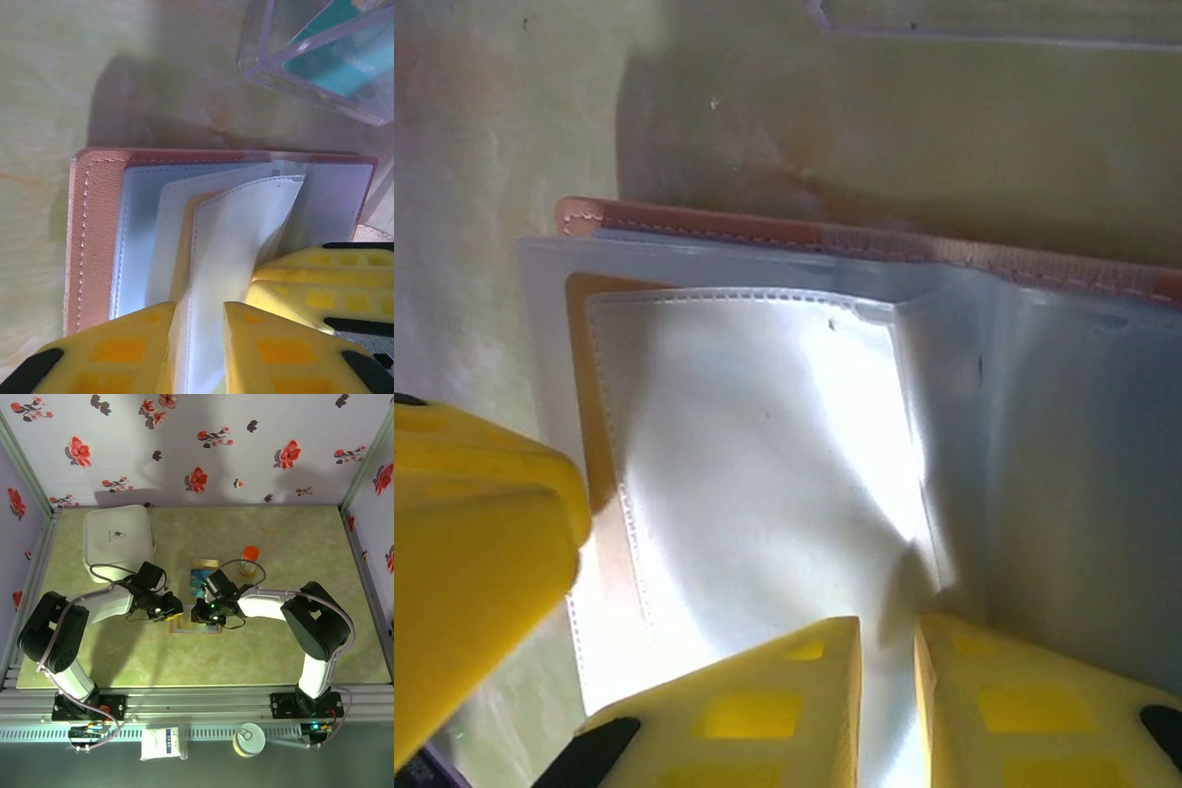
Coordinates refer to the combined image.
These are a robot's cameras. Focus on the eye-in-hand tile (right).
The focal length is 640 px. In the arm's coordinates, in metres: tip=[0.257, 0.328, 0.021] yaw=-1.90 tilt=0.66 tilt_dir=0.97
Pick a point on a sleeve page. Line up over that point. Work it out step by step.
Sleeve page: at (759, 460)
Going straight down, the gripper lands at: (890, 645)
Error right in the picture ≈ -0.019 m
Error up in the picture ≈ 0.026 m
Picture right, in the arm's axes = (cos(yaw), sin(yaw)) = (cos(-1.90), sin(-1.90)) = (-0.323, -0.946)
Picture up, in the arm's axes = (-sin(yaw), cos(yaw)) = (0.946, -0.323)
Move = error right * picture right + error up * picture up = -0.019 * (-0.323, -0.946) + 0.026 * (0.946, -0.323) = (0.031, 0.010) m
Target = tip + move = (0.257, 0.328) + (0.031, 0.010) = (0.288, 0.338) m
Length of the move = sqrt(0.031^2 + 0.010^2) = 0.033 m
Lined up before the move (within 0.02 m)? 0.033 >= 0.02, so no
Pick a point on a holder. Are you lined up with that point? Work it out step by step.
Holder: at (1087, 271)
Going straight down, the gripper lands at: (890, 645)
Error right in the picture ≈ 0.024 m
Error up in the picture ≈ 0.054 m
Picture right, in the arm's axes = (cos(yaw), sin(yaw)) = (cos(-1.90), sin(-1.90)) = (-0.323, -0.946)
Picture up, in the arm's axes = (-sin(yaw), cos(yaw)) = (0.946, -0.323)
Move = error right * picture right + error up * picture up = 0.024 * (-0.323, -0.946) + 0.054 * (0.946, -0.323) = (0.043, -0.040) m
Target = tip + move = (0.257, 0.328) + (0.043, -0.040) = (0.300, 0.288) m
Length of the move = sqrt(0.043^2 + (-0.040)^2) = 0.059 m
Lined up (within 0.02 m)? 0.059 >= 0.02, so no
